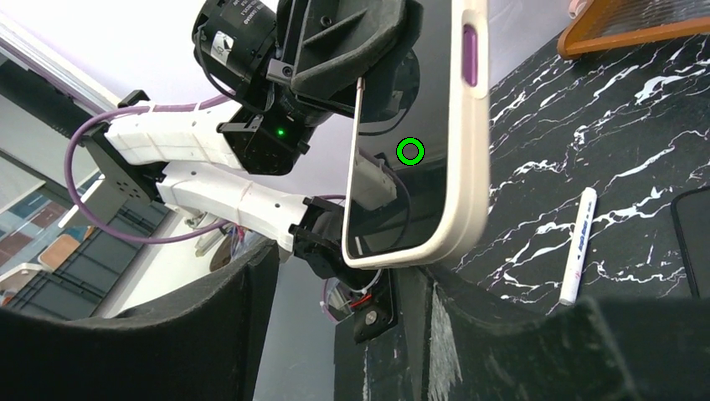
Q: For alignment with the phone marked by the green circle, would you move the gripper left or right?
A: Right.
